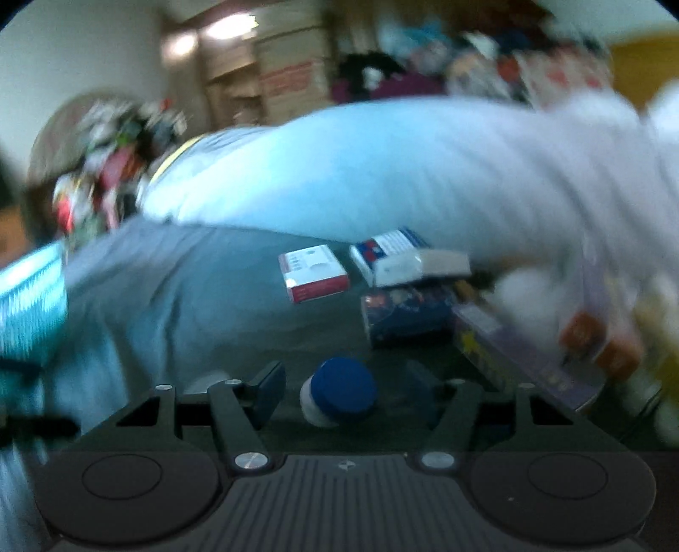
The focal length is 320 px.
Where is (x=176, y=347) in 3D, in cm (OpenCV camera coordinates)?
(-16.0, 5.0, 26.6)

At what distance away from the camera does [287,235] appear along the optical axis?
470 millimetres

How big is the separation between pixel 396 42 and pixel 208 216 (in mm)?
1439

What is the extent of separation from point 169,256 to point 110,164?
62.54 inches

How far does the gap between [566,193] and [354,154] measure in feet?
0.86

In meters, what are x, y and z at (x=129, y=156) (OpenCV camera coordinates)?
(-1.362, -0.858, 1.518)

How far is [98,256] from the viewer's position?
62.2 cm

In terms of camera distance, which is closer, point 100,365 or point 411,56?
point 100,365

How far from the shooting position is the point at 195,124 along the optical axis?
2054 millimetres

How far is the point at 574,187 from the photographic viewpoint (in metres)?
0.23

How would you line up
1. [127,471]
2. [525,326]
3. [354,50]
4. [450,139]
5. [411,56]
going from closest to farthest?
[127,471] < [525,326] < [450,139] < [411,56] < [354,50]

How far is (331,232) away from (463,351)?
0.27 metres

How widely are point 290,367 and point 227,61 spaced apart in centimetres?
526.5

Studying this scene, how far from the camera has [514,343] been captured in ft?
0.50

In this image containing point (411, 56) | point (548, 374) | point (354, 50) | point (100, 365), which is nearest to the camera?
point (548, 374)

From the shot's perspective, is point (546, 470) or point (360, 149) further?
point (360, 149)

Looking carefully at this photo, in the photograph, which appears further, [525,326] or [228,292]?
[228,292]

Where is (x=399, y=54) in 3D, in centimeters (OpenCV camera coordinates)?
(26.2, -119.7, 125.6)

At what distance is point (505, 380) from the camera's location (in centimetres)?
15.2

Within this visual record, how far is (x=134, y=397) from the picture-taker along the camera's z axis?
205 mm

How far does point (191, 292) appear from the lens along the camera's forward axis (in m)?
0.36

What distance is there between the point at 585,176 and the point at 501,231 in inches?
4.39

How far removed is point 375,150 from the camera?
0.37 meters
